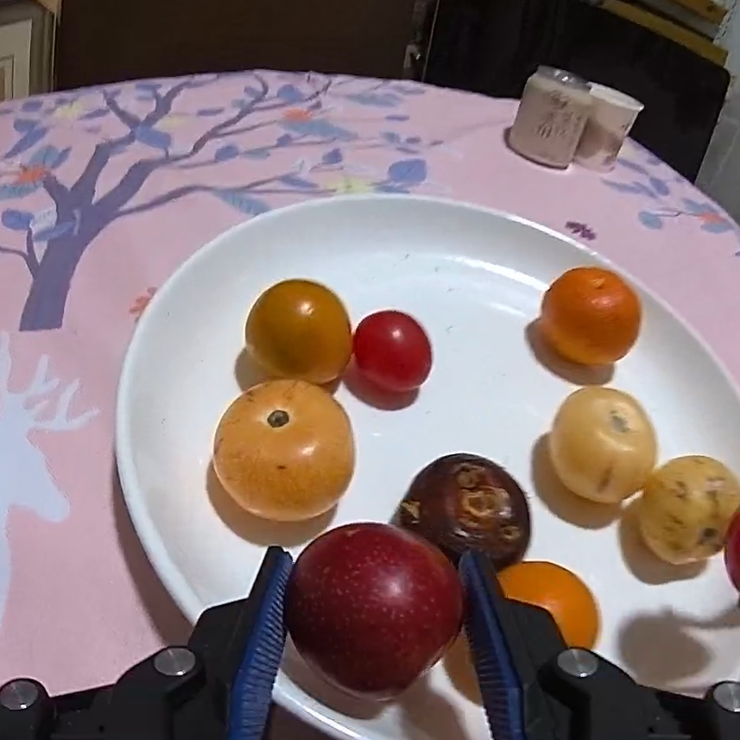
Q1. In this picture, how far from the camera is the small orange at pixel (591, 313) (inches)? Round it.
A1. Approx. 8 inches

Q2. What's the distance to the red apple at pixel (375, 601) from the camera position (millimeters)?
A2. Approx. 95 millimeters

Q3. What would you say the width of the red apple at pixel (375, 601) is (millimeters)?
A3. Approx. 35 millimeters

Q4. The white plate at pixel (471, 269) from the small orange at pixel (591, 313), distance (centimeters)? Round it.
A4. Approx. 7 centimeters

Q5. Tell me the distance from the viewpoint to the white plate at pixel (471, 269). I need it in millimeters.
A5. Approx. 263 millimeters

